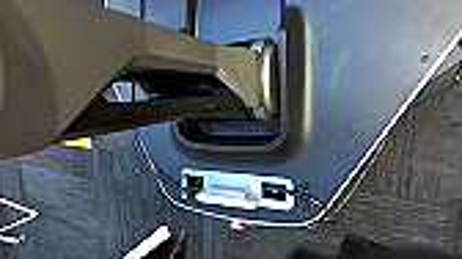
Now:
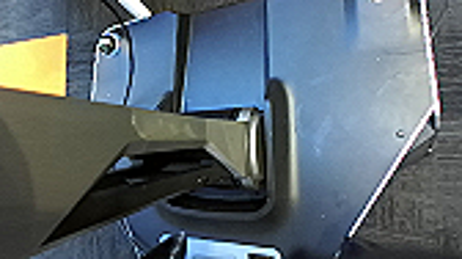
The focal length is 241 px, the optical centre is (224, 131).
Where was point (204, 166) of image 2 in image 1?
[216, 95]
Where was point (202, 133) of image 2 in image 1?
[212, 58]
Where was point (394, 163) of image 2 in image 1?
[414, 91]
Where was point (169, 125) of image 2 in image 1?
[179, 45]
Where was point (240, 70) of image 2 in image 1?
[254, 1]
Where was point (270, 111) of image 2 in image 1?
[285, 41]
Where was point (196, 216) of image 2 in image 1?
[212, 150]
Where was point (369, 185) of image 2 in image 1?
[386, 114]
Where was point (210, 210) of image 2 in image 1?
[225, 144]
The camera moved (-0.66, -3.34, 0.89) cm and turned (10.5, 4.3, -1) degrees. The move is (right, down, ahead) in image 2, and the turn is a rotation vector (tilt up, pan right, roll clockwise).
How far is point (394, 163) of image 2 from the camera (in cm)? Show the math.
Match in image 1: (414, 91)
Lens distortion: small
Without the rotation = (414, 91) rotated by (-10.5, -4.3, 1) degrees = (385, 139)
Shift in y = 139 - 163 = -24 px
Pixels from centre = 139 - 131 = 8 px
Depth = (focal length · move down - pixels from centre · move ahead) / shift = (241 · (-3.34) - 8 · 0.89) / (-24) = (-804.94 - 7.12) / (-24) = -812.06 / (-24) = 33.8 cm
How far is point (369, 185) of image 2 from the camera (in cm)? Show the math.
Match in image 1: (386, 114)
Lens distortion: small
Without the rotation = (386, 114) rotated by (-10.5, -4.3, 1) degrees = (362, 161)
Shift in y = 161 - 185 = -24 px
Pixels from centre = 161 - 131 = 30 px
Depth = (focal length · move down - pixels from centre · move ahead) / shift = (241 · (-3.34) - 30 · 0.89) / (-24) = (-804.94 - 26.7) / (-24) = -831.64 / (-24) = 34.7 cm
